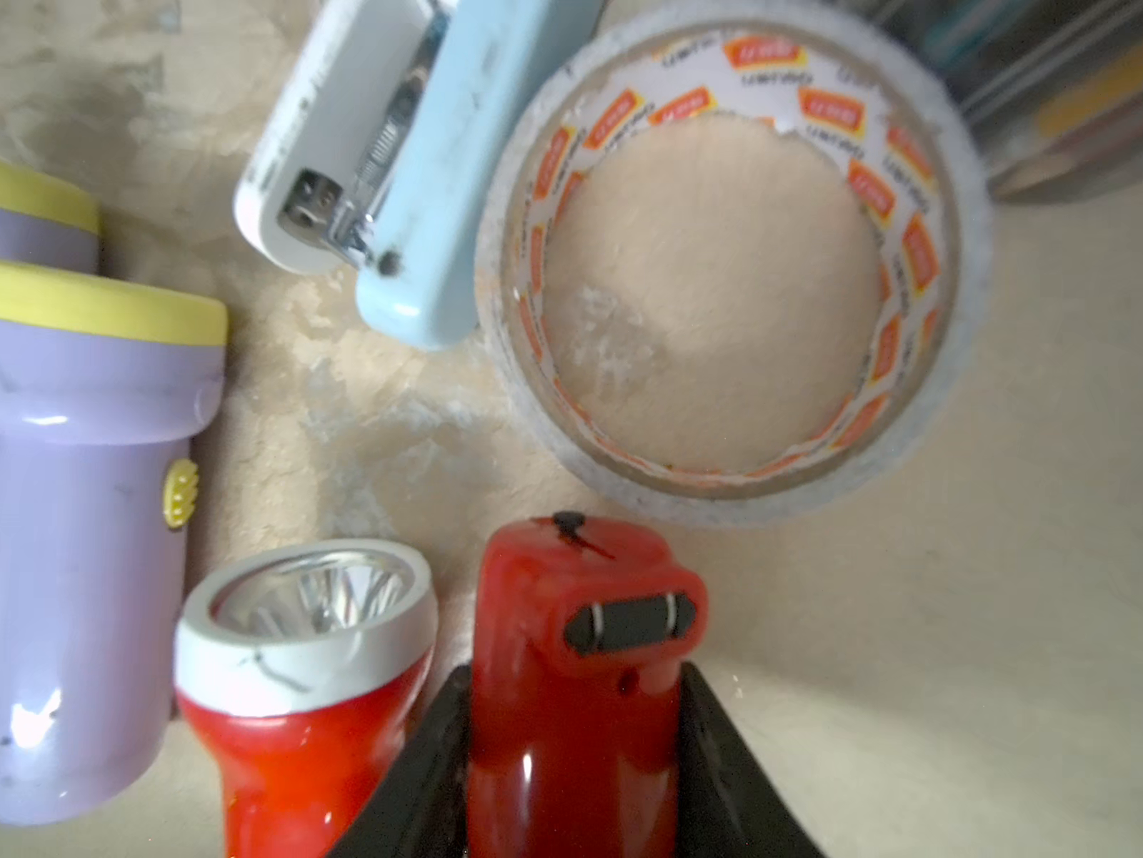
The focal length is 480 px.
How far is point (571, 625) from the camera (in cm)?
6.8
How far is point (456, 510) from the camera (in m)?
0.125
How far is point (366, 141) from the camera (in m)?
0.109
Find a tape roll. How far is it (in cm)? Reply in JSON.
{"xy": [784, 63], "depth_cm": 9.1}
